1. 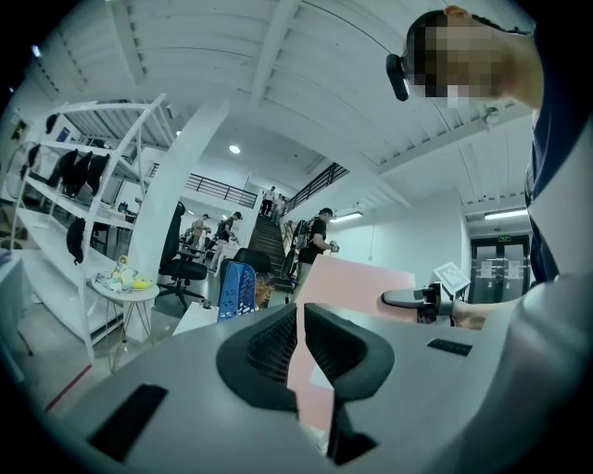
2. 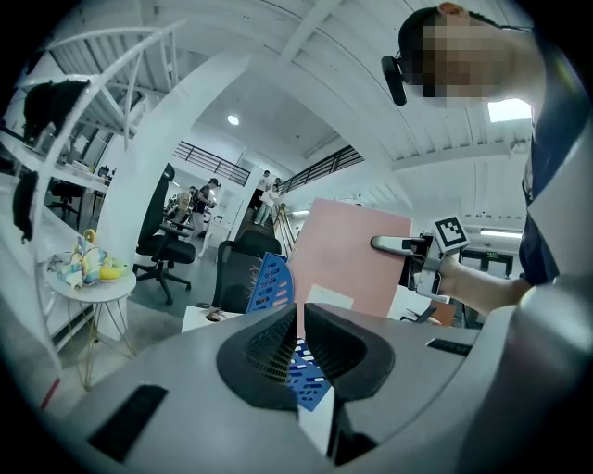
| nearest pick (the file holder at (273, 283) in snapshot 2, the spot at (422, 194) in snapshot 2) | file holder at (273, 283) in snapshot 2 |
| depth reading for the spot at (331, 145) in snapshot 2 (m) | 5.18 |
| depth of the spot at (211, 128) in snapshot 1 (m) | 1.15 |
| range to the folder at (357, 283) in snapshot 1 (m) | 0.27 |
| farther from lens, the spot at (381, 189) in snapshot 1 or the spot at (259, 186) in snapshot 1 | spot at (259, 186) in snapshot 1 |
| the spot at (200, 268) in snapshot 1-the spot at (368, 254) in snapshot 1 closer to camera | spot at (200, 268) in snapshot 1 |
